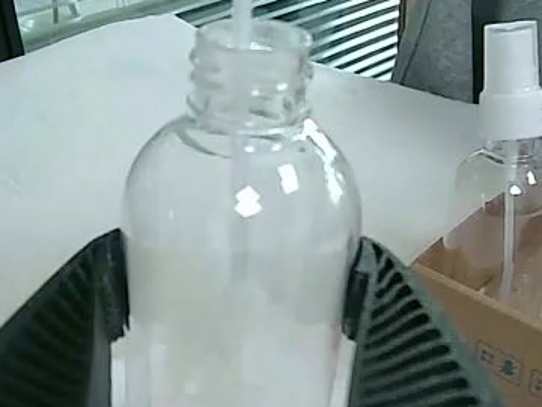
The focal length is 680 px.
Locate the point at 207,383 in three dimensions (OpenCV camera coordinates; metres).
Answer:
(-0.012, 0.034, 0.130)

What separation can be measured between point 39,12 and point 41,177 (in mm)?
451

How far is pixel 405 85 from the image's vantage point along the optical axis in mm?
663

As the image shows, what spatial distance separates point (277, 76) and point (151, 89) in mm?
578

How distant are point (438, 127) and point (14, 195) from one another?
0.34 meters

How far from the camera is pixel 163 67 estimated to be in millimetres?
722

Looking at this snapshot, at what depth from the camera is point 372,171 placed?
51.2 centimetres

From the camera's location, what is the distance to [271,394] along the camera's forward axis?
0.13 meters

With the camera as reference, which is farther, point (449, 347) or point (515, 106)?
point (515, 106)

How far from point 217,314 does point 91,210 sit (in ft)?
1.17

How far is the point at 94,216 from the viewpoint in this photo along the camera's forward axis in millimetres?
450

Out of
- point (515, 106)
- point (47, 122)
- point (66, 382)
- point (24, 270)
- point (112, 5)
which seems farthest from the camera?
point (112, 5)

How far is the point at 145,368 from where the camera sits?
0.14m

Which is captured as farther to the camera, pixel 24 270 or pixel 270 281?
pixel 24 270

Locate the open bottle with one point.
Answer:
(241, 169)

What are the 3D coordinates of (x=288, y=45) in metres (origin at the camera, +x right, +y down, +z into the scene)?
(0.003, -0.025, 0.109)

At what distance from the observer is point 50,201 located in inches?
18.50

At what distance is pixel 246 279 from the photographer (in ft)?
0.39
